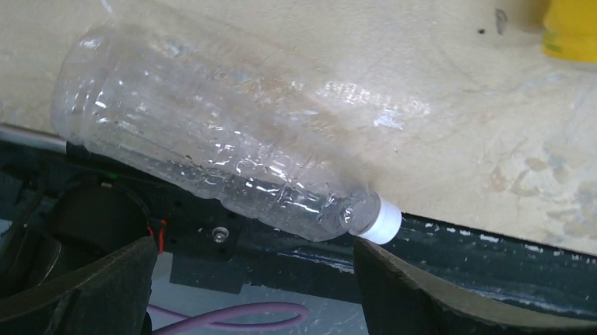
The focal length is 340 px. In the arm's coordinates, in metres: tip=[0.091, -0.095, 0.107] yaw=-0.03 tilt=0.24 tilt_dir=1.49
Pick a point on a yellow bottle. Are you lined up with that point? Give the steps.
Yellow bottle: at (570, 19)
Spot straight below the gripper: (257, 143)
Error right in the image ~ 0.138 m
Error up in the image ~ 0.085 m
Image right, in the arm's axes = (cos(yaw), sin(yaw)) = (cos(-0.03), sin(-0.03)) = (1.000, -0.030)
Image up, in the arm's axes = (-sin(yaw), cos(yaw)) = (0.030, 1.000)
Move = error right * image right + error up * image up = 0.138 * (1.000, -0.030) + 0.085 * (0.030, 1.000) = (0.141, 0.081) m
New position = tip + move = (0.091, -0.095) + (0.141, 0.081) = (0.232, -0.014) m
Length of the move = sqrt(0.141**2 + 0.081**2) = 0.163 m
Lined up (within 0.02 m)? 0.163 >= 0.02, so no
